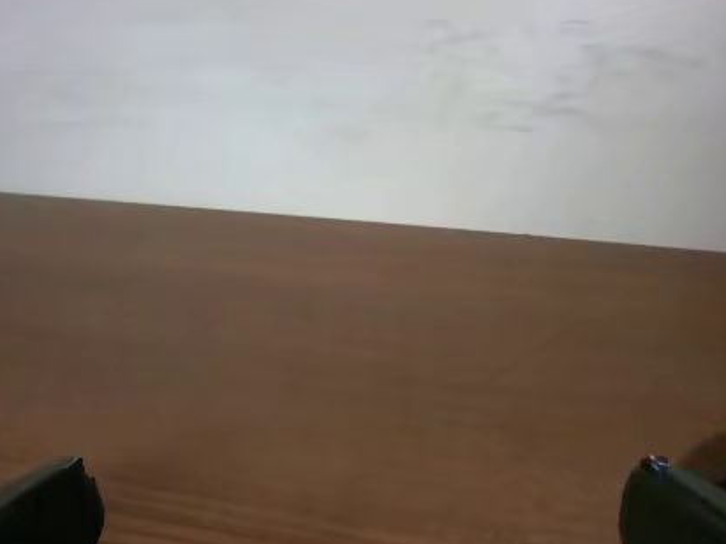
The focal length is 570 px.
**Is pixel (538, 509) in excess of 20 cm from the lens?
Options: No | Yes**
Yes

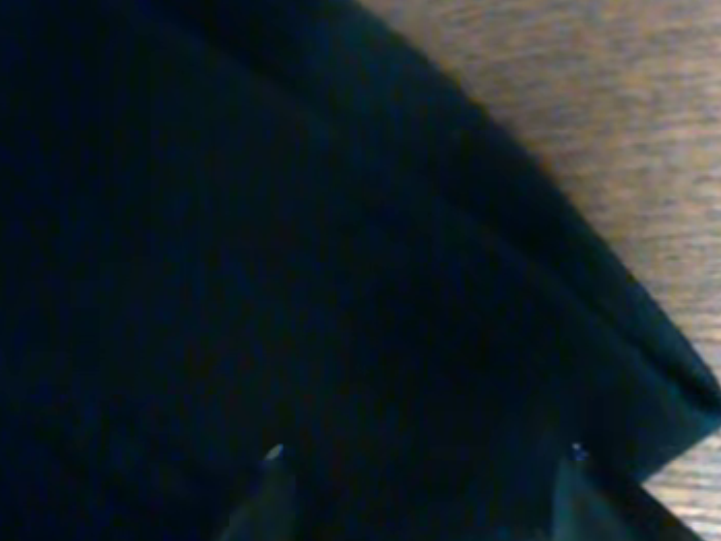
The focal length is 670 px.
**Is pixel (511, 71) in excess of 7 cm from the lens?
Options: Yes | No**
Yes

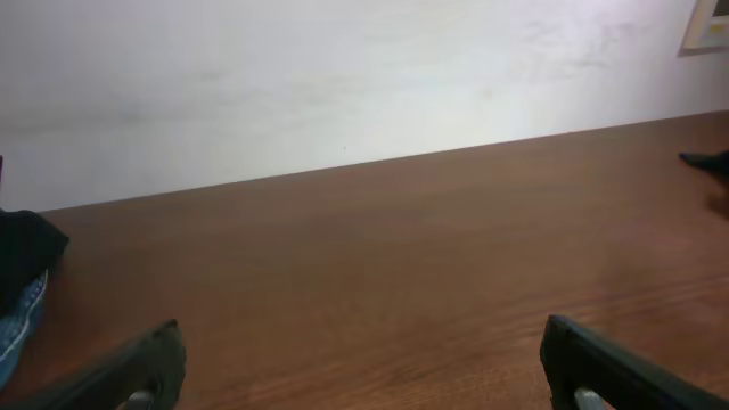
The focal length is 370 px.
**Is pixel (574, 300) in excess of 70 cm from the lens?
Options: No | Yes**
No

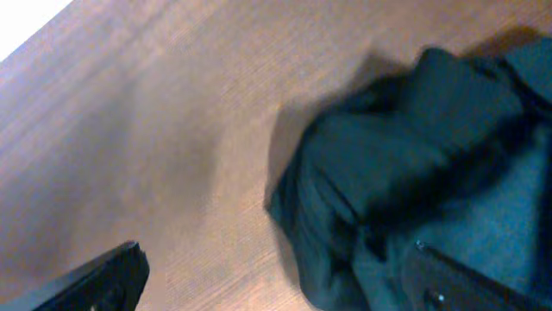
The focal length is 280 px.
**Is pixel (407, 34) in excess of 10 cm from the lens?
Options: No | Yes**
Yes

